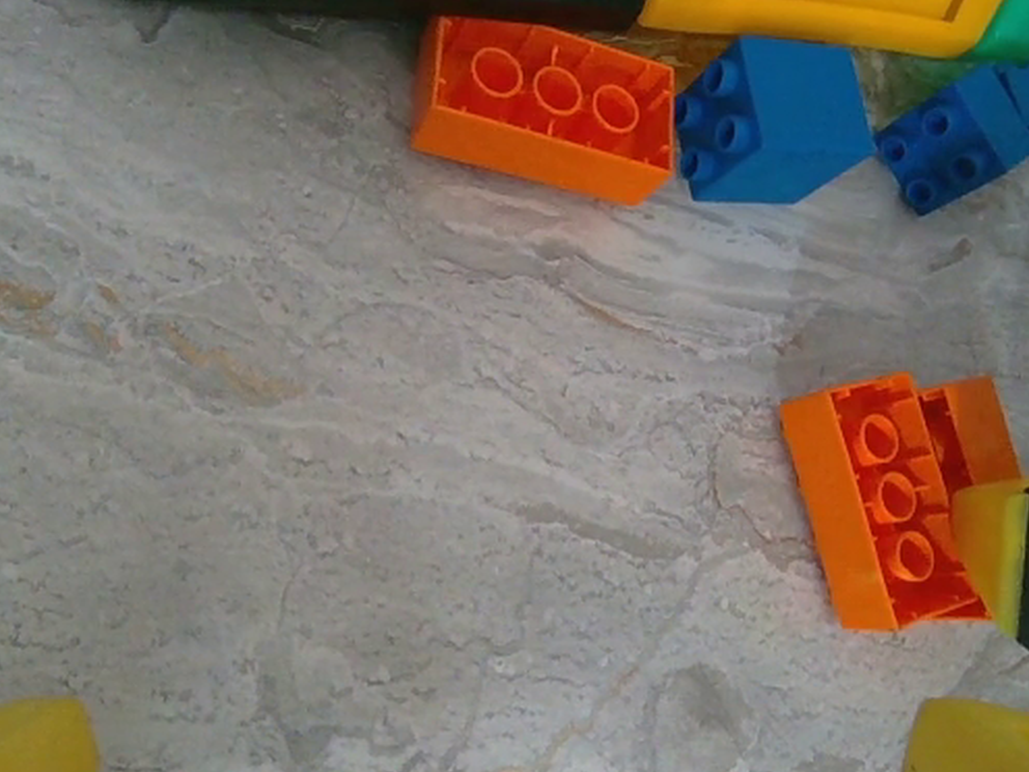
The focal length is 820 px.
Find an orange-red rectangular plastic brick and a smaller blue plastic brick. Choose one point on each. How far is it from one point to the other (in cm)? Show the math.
Orange-red rectangular plastic brick: at (552, 106), depth ≈ 20.3 cm
Smaller blue plastic brick: at (963, 138), depth ≈ 24.0 cm
Gap across the image ≈ 12.6 cm
Depth gap = 24.0 - 20.3 = 3.7 cm
Distance = sqrt(gap across the image^2 + depth gap^2) = sqrt(12.6^2 + 3.7^2) = 13.1 cm
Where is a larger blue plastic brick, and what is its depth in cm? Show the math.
Pixel: (770, 121)
Opposite edges: (774, 40), (774, 202)
Size in pixels = 202 - 40 = 162 px
Real size ≈ 4.4 cm
Depth = focal length * real size / size in pixels = 820 * 4.4 / 162 = 22.3 cm
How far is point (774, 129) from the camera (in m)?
0.207
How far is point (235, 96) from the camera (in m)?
0.191
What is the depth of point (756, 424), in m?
0.227
